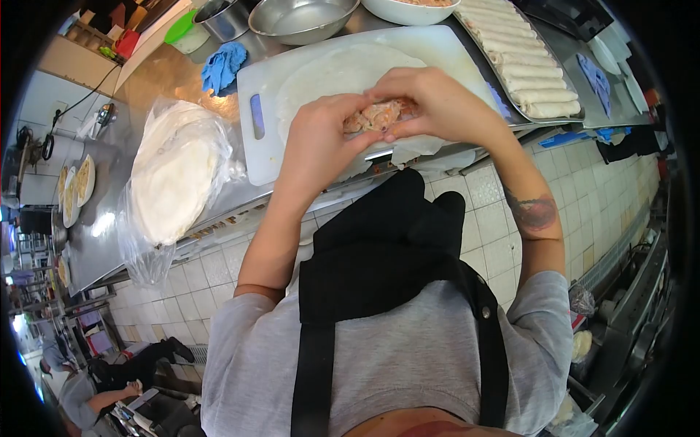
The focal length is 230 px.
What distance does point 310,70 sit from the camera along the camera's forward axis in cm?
25.9

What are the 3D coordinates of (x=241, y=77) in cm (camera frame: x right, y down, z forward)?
(-15.5, -23.3, 26.6)

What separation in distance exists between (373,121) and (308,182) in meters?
0.108

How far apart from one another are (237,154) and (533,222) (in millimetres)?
420

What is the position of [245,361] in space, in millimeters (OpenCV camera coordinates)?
(-87, 122, 164)

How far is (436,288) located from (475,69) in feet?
1.056

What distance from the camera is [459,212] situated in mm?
635

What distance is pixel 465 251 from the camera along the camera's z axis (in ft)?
3.407

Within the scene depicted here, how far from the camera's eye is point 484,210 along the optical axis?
41.99 inches

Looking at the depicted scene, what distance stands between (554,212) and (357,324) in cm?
28.8

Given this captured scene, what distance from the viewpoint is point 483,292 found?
8.29 inches

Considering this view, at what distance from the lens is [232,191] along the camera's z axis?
0.985ft

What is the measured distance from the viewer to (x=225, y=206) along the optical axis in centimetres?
30.6

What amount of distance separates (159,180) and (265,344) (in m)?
0.339

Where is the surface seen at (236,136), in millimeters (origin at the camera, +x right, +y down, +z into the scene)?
(-154, -133, 284)

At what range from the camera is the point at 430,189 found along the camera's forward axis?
107.4 cm

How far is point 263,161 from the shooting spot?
0.877 feet
